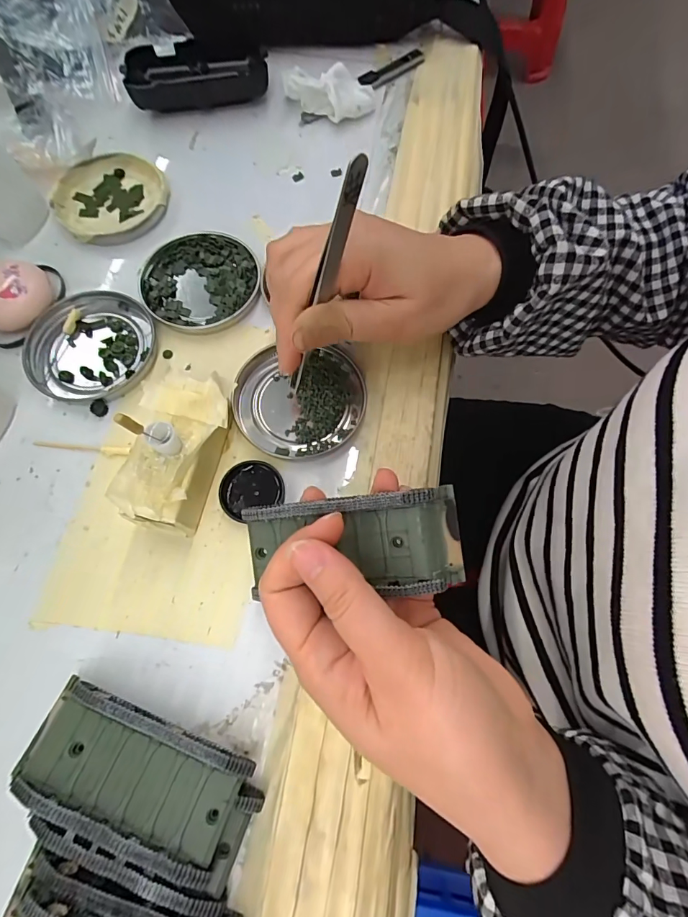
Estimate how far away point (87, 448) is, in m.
0.251
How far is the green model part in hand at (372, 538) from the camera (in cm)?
18.9
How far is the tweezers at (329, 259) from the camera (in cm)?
21.3
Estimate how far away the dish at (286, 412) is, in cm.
26.1
